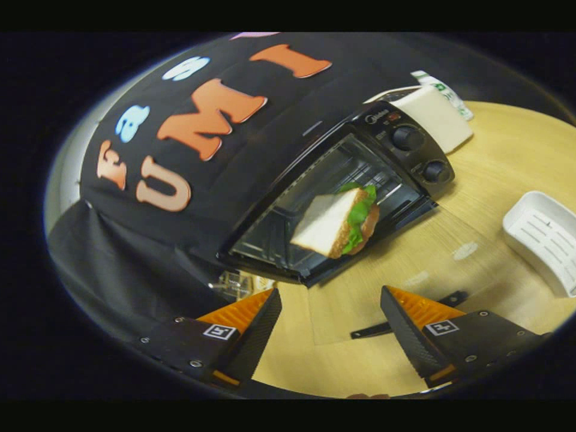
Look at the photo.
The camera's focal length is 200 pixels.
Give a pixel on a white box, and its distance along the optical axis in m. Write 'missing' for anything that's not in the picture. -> (435, 114), 0.212 m
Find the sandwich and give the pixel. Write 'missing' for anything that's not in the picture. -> (336, 220)
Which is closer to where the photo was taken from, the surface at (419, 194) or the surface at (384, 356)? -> surface at (384, 356)
